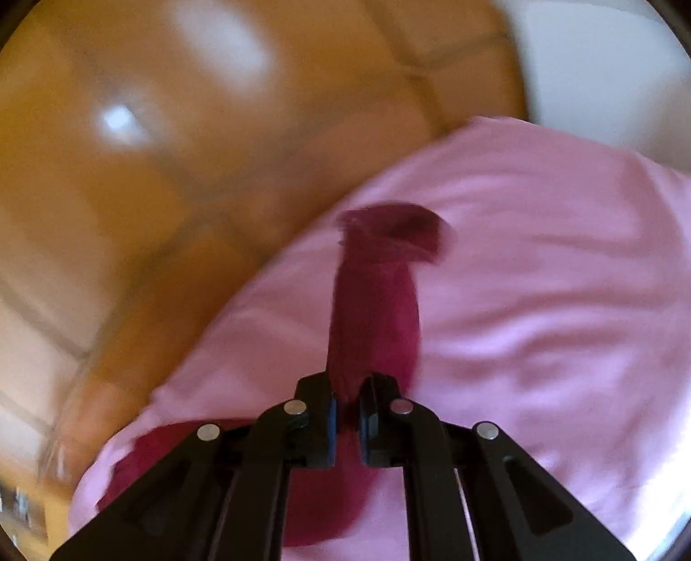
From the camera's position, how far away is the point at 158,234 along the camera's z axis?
330 millimetres

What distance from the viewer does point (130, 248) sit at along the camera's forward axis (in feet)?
1.038

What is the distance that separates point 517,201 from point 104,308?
59.4 centimetres

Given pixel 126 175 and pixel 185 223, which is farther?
pixel 185 223

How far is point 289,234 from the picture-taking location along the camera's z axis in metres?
0.434

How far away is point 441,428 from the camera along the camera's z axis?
0.211 ft

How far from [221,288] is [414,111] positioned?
44.0cm

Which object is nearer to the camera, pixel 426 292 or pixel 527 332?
pixel 527 332

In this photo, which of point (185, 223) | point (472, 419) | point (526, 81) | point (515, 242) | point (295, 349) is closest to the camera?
point (472, 419)

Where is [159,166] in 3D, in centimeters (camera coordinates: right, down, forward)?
(-24.2, -14.9, 28.2)

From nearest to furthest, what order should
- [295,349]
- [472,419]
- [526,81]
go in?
[472,419], [295,349], [526,81]

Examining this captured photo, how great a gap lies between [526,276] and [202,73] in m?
0.417

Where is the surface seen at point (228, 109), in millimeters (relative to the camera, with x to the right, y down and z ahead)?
(-150, -220, 287)

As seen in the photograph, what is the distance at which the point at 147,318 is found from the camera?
38.3 centimetres

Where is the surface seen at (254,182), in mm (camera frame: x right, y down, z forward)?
(-129, -139, 363)

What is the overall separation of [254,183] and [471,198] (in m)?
0.284

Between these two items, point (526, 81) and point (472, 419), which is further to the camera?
point (526, 81)

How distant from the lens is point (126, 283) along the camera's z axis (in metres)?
0.336

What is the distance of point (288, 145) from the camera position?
355 mm

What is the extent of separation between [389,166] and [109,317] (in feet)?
1.794

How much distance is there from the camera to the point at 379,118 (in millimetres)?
387

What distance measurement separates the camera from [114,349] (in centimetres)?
37.2

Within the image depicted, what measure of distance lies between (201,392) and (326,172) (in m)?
0.360
